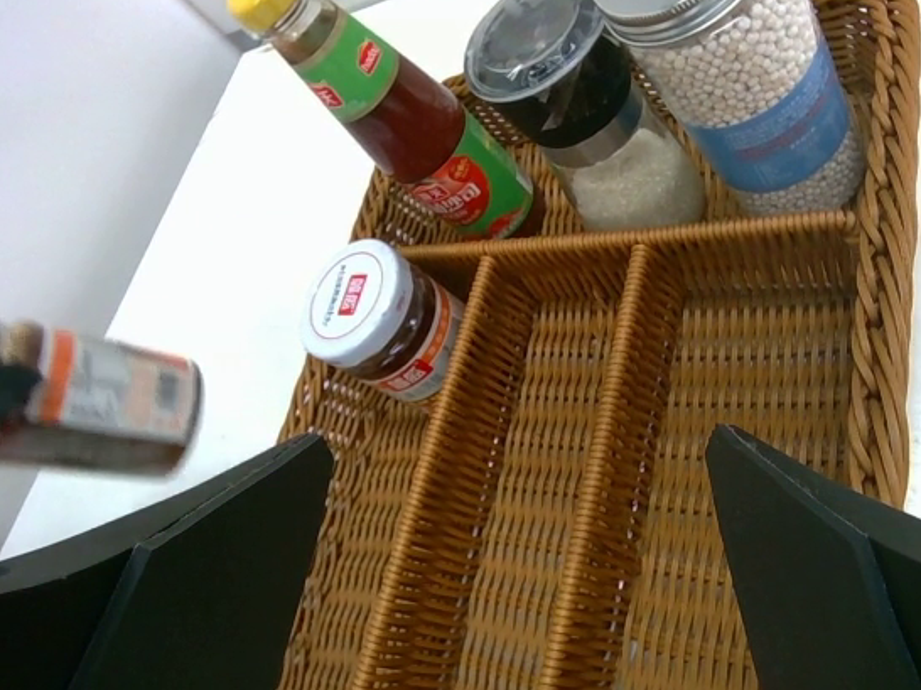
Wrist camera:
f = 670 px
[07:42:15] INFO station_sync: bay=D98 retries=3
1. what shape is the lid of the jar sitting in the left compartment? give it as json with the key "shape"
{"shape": "round"}
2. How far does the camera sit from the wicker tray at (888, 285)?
approximately 22.2 centimetres
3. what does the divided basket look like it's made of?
it looks like it's made of woven brown wicker.
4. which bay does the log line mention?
the log line gives the bay as D98.
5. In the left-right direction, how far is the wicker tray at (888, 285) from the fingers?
12.3 centimetres to the right
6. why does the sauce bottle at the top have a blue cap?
it doesn't, the cap is yellow
